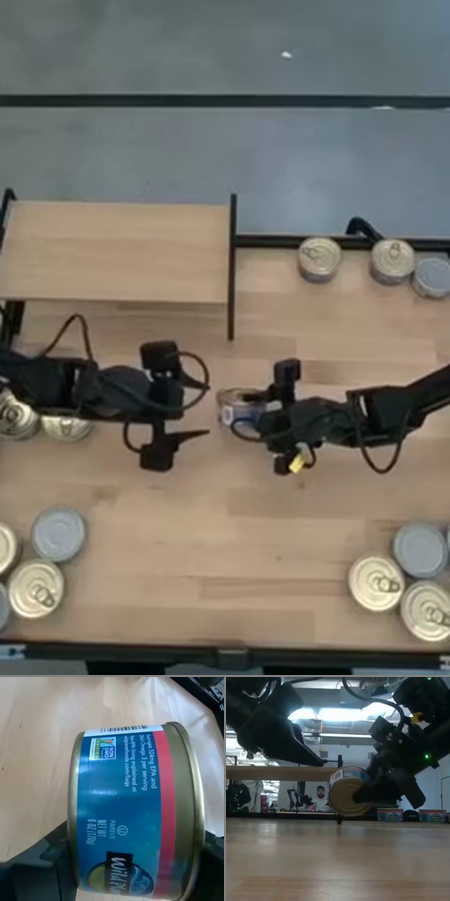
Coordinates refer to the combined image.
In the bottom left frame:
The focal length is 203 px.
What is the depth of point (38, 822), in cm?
15.1
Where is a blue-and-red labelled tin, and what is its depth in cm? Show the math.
Position in the image: (135, 811)
Edge pixels: (68, 811), (204, 811)
Span in pixels = 204 − 68 = 136 px
Actual span ≈ 5.0 cm
Depth = focal length × actual span / span in pixels = 203 × 5.0 / 136 = 7.5 cm
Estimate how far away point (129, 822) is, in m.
0.07
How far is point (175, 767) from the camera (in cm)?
7.6
